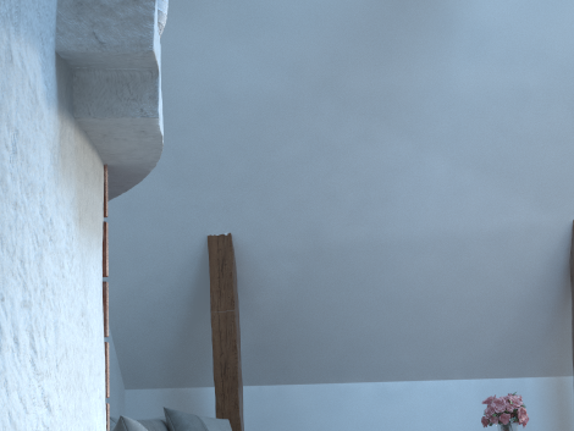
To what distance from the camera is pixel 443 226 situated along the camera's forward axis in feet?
21.4

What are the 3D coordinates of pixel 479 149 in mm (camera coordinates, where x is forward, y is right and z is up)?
(6258, 1111, 379)

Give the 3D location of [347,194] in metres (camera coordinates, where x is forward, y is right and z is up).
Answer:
(6.48, 0.36, 0.12)

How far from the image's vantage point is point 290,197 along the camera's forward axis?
21.4 ft

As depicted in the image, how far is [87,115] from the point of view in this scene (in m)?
2.24

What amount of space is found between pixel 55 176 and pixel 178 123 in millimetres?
4290

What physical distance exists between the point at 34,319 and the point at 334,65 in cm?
435

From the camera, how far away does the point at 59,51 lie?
7.00 feet

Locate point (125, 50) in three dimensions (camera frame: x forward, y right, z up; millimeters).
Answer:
(2139, -311, 315)

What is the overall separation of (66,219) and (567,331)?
5261 mm

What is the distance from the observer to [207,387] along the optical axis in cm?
734

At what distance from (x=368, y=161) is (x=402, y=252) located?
25.9 inches

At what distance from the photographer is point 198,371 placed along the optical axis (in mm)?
7279

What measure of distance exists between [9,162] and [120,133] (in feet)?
1.61

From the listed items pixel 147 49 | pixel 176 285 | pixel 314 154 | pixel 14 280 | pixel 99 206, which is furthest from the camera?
pixel 176 285

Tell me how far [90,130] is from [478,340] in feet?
16.4

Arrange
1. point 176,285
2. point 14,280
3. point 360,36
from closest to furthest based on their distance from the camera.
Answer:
point 14,280 < point 360,36 < point 176,285

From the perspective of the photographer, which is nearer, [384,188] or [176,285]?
[384,188]

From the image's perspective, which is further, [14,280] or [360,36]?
[360,36]

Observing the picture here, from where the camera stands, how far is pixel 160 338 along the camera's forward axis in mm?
7163

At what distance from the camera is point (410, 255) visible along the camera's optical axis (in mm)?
6666

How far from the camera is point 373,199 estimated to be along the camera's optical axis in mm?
6487
